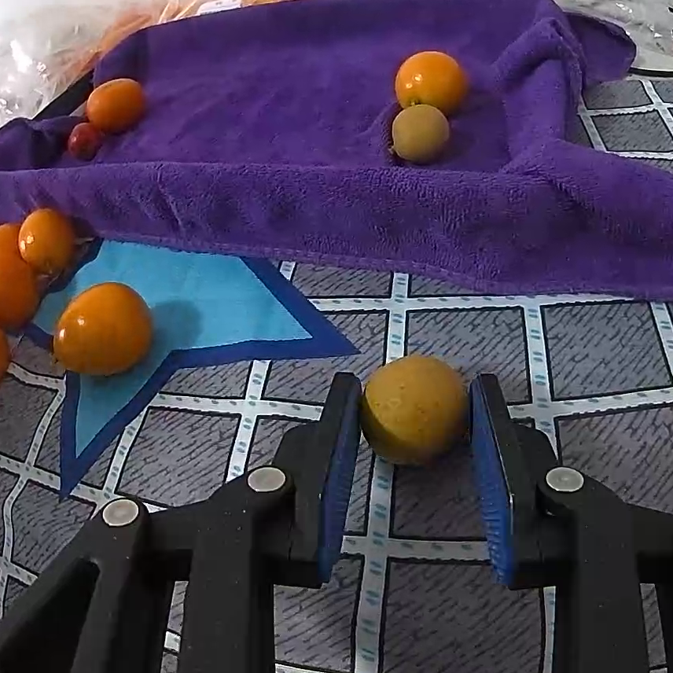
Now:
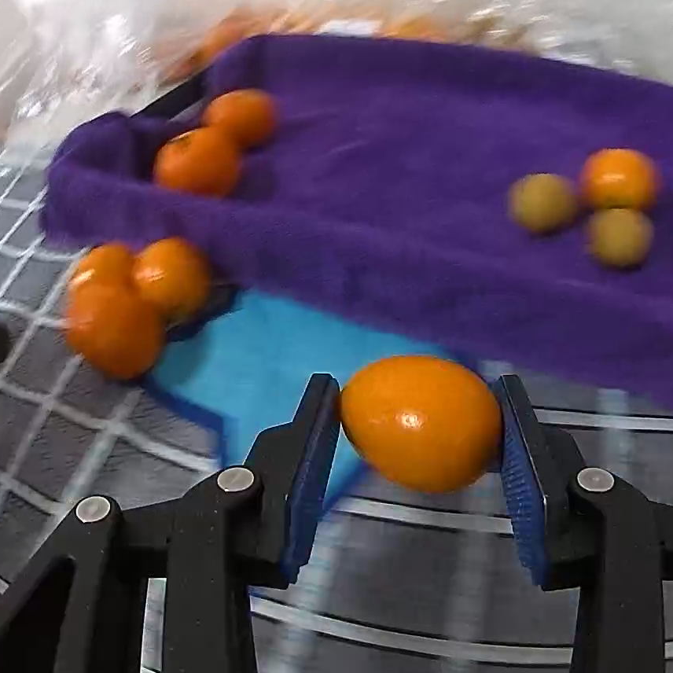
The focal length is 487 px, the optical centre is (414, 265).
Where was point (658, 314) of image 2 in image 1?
[409, 180]
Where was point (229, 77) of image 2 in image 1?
[110, 71]
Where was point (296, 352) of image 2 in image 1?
[135, 281]
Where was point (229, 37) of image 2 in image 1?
[119, 37]
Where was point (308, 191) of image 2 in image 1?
[163, 151]
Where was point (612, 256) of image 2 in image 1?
[412, 149]
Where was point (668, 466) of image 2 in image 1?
[462, 342]
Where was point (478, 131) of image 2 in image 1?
[321, 71]
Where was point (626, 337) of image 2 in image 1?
[387, 211]
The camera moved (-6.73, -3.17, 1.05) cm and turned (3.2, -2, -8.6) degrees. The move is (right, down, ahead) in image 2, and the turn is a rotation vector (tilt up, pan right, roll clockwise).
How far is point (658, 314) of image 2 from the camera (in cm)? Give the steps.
Match in image 1: (409, 180)
Lens distortion: too large to triangulate
Estimated depth: about 13.4 cm
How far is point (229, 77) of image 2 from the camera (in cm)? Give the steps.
Match in image 1: (110, 71)
Lens distortion: too large to triangulate
Estimated depth: about 30.0 cm
